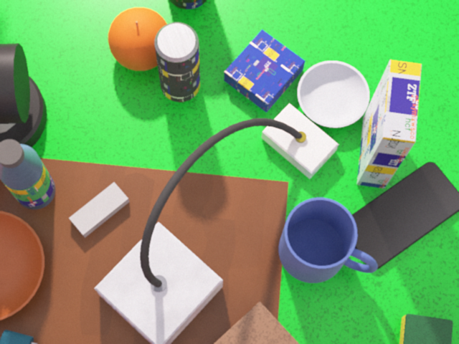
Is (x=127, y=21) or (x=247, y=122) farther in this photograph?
(x=127, y=21)

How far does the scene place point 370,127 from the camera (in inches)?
41.81

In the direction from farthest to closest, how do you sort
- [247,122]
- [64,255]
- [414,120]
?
1. [64,255]
2. [247,122]
3. [414,120]

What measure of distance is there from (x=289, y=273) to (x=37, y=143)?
1.209ft

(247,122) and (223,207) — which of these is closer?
(247,122)

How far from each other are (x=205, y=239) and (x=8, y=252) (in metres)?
0.248

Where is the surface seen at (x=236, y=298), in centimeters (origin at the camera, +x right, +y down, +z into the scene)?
(0.8, 15.7, 107.2)

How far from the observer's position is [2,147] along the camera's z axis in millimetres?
965

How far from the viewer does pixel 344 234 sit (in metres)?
1.066

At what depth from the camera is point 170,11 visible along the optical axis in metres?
1.191

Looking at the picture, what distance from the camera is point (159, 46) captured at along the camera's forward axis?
3.371ft

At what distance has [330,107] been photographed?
1148 millimetres

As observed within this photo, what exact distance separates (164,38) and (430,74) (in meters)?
0.378

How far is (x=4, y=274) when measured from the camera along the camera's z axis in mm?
1072

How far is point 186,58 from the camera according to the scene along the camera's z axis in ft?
3.366

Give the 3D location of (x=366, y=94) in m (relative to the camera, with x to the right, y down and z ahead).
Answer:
(0.181, -0.102, 1.135)

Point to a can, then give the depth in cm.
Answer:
[178, 61], 102.6 cm

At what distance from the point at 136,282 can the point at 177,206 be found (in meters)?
0.127

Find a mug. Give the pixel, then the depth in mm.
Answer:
[320, 241], 1092 mm
